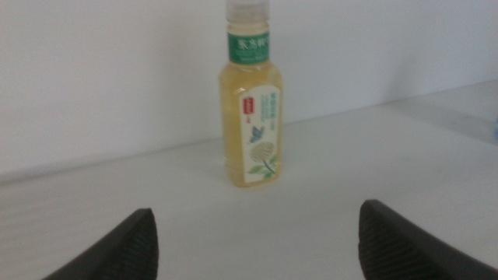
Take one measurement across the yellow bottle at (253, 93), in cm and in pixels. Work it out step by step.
Actual size ≈ 6.2 cm
Endpoints: (220, 93), (282, 93)
Apparent size = 282 - 220 = 62 px
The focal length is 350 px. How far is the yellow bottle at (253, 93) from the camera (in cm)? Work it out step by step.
Distance from the camera = focal length × actual size / apparent size = 350 × 6.2 / 62 = 35.0 cm
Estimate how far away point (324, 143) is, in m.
0.487
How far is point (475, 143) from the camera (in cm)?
47.1
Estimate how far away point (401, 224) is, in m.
0.097
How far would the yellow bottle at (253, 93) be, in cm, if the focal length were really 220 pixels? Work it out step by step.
Distance from the camera = focal length × actual size / apparent size = 220 × 6.2 / 62 = 22.0 cm
